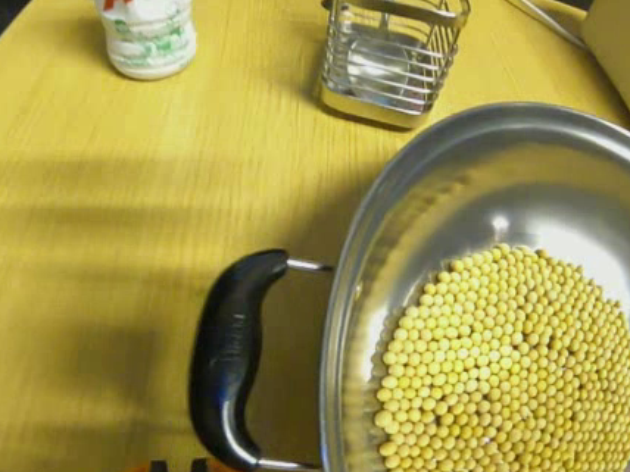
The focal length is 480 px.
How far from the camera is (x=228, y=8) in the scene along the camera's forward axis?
0.372 m

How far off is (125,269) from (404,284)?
13.8 cm

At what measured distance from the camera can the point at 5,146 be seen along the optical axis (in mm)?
252

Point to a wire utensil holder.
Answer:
[393,30]

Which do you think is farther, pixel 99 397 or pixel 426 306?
pixel 426 306

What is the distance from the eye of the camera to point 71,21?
339 mm

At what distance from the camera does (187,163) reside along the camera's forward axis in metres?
0.264

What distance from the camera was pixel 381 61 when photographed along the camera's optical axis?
264mm

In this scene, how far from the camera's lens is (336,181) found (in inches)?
10.74

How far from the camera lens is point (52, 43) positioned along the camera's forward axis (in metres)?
0.319

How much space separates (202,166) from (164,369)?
0.433ft

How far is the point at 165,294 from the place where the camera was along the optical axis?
218mm

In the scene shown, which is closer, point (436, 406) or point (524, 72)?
point (436, 406)

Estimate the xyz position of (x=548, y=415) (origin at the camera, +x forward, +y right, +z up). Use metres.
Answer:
(0.209, 0.129, -0.099)

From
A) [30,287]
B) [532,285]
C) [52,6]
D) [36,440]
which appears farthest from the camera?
[52,6]

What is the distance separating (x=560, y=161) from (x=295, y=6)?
0.278m

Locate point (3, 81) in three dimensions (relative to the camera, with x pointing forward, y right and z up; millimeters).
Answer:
(286, -225, 139)

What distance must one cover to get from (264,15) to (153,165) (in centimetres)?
20.8
